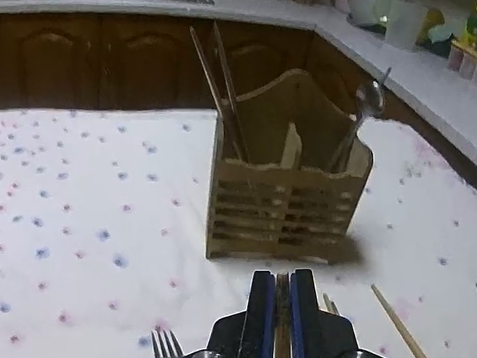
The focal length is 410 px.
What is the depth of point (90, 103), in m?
1.28
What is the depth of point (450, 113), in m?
0.82
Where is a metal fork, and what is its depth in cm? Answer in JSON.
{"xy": [165, 346], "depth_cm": 31.1}
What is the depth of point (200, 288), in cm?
37.7
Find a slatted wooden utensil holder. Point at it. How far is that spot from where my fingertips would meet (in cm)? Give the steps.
Where the fingertips would meet: pixel (276, 285), depth: about 13.1 cm
Slatted wooden utensil holder: pixel (276, 205), depth: about 39.0 cm
Forward = object depth - fingertip depth = 39.0 - 13.1 = 25.9 cm
Right of the fingertips: about 0.0 cm
Down from the fingertips: about -0.9 cm
Straight-line distance = sqrt(forward^2 + right^2 + down^2) = sqrt(25.9^2 + 0.0^2 + (-0.9)^2) = 25.9 cm
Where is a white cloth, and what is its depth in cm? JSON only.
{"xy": [57, 241], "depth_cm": 37.7}
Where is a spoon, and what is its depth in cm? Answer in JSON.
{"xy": [369, 93], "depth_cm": 39.5}
